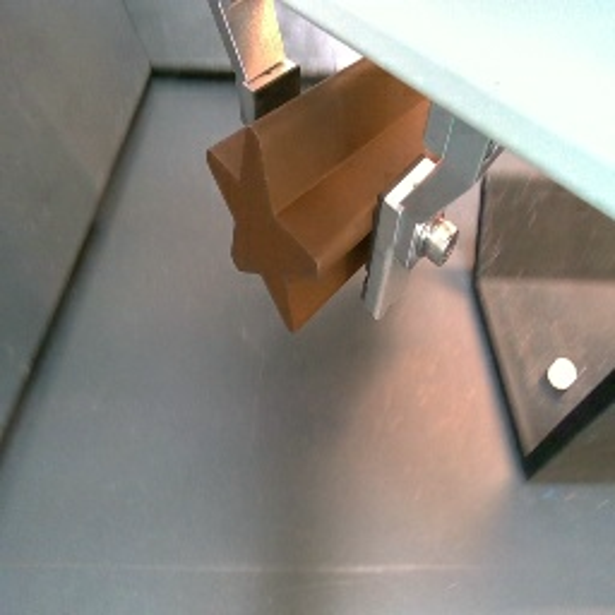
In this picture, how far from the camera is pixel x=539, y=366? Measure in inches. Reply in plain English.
Along the camera's viewing axis, pixel x=539, y=366 is 6.7 in out.
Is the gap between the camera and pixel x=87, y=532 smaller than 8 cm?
No
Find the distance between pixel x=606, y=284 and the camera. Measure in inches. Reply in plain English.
The distance from the camera to pixel x=606, y=284 is 7.7 in.
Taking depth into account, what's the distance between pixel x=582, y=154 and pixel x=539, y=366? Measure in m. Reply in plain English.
Straight-line distance, pixel x=582, y=154 to pixel x=539, y=366: 0.135 m.
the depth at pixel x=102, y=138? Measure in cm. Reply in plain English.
Relative to the camera, pixel x=102, y=138 sits at a depth of 22.1 cm.
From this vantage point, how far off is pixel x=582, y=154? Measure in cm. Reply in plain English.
Pixel x=582, y=154 lies at roughly 5.7 cm from the camera.
